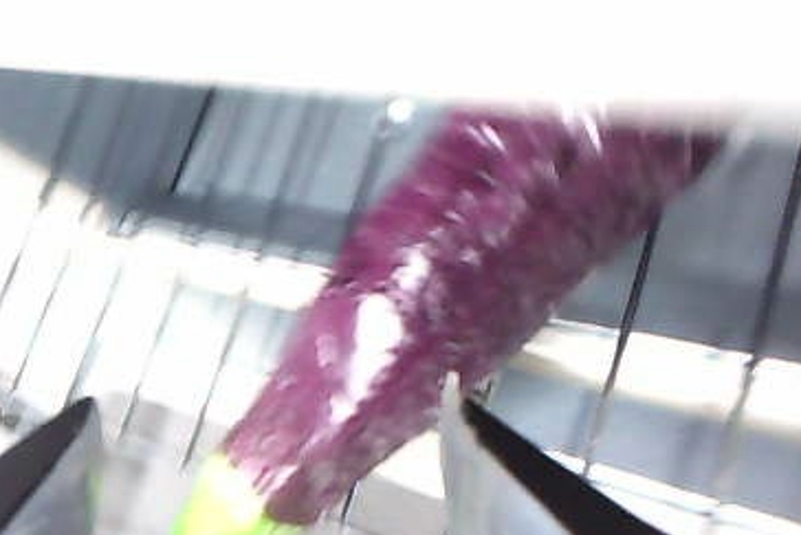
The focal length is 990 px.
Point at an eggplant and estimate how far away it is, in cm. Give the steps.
Pixel: (458, 285)
Edge pixels: (347, 241), (484, 381)
Size in pixels = sqrt((484 - 347)^2 + (381 - 241)^2) = 196 px
Real size: about 3.7 cm
Depth = focal length * real size / size in pixels = 990 * 3.7 / 196 = 18.7 cm
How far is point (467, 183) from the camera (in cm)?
17.2
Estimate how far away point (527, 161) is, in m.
0.17
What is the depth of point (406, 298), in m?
0.18
